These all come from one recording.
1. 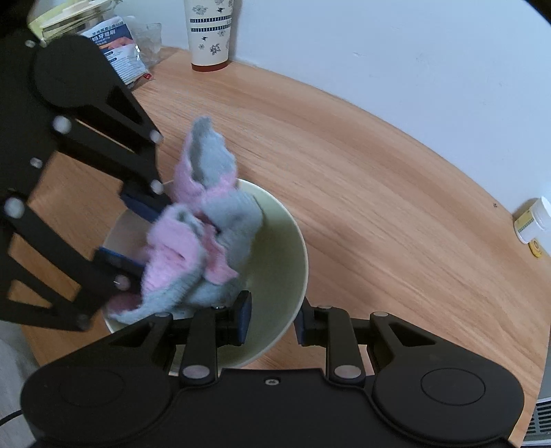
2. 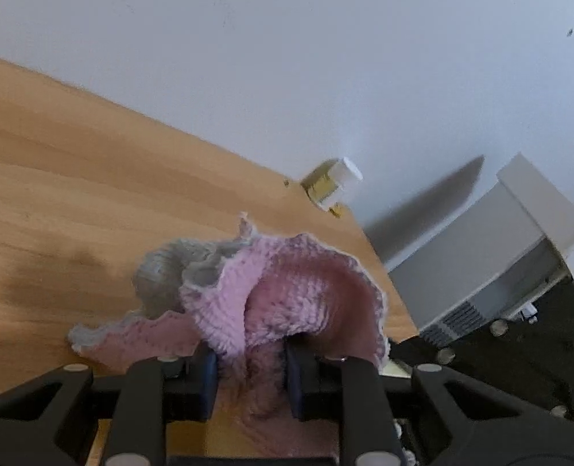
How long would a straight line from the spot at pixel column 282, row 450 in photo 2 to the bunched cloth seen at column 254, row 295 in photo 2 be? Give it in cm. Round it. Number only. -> 5
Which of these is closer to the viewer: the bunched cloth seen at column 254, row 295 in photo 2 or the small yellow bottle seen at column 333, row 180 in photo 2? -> bunched cloth
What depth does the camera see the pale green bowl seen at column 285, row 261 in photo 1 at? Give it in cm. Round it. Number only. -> 14
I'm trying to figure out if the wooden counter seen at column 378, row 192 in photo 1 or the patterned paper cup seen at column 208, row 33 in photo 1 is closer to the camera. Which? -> wooden counter
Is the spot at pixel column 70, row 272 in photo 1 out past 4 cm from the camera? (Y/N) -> Y
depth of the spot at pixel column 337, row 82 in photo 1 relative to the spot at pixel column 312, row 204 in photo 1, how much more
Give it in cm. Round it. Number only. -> 9
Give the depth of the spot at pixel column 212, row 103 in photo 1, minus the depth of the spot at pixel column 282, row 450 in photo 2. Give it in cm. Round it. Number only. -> 20
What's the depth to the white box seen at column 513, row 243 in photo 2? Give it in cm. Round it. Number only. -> 60
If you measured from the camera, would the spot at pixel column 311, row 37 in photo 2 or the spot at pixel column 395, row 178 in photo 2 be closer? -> spot at pixel column 311, row 37 in photo 2
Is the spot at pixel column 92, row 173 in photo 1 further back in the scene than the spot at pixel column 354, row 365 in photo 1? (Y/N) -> Y
